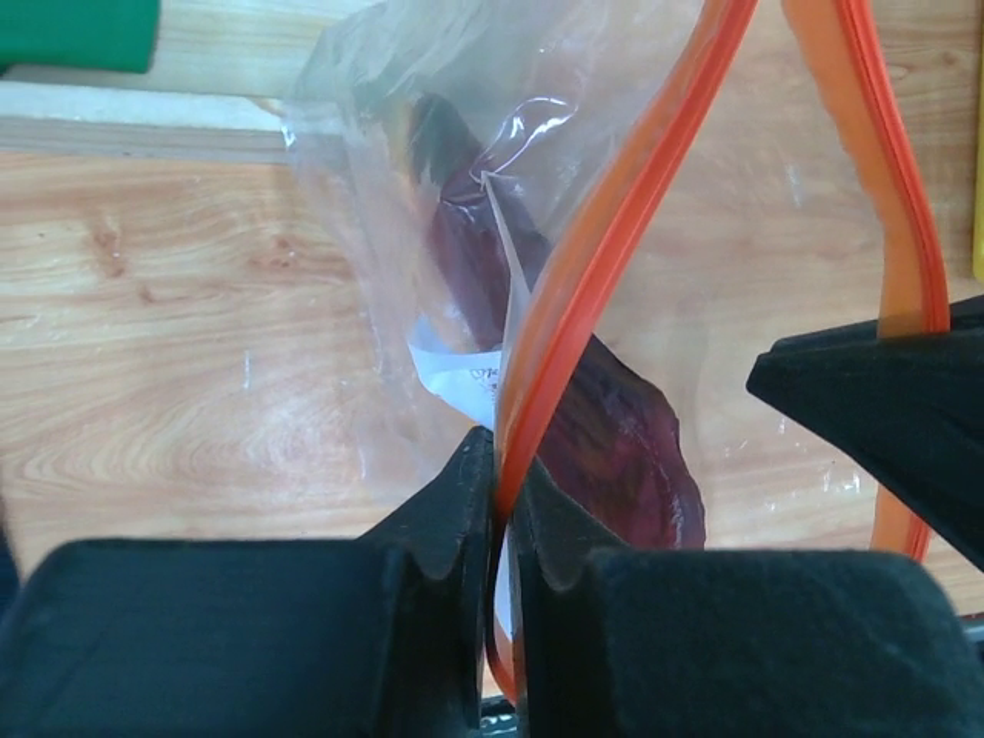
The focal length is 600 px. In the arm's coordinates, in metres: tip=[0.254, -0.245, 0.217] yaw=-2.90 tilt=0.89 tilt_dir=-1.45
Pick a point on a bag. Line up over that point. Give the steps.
Bag: at (757, 169)
Spot straight below the gripper: (450, 409)
Offset right in the picture: about 0.185 m
Offset up in the picture: about 0.151 m
Picture right, in the arm's axes = (cos(yaw), sin(yaw)) = (cos(-2.90), sin(-2.90)) = (-0.971, -0.239)
Picture up, in the arm's axes = (-sin(yaw), cos(yaw)) = (0.239, -0.971)
Move = offset right * picture right + offset up * picture up = 0.185 * (-0.971, -0.239) + 0.151 * (0.239, -0.971) = (-0.144, -0.191) m
Goal = tip + move = (0.254, -0.245) + (-0.144, -0.191) = (0.110, -0.436) m
Distance to move = sqrt((-0.144)^2 + (-0.191)^2) = 0.239 m
Lined up already (within 0.02 m)? 0.239 >= 0.02, so no
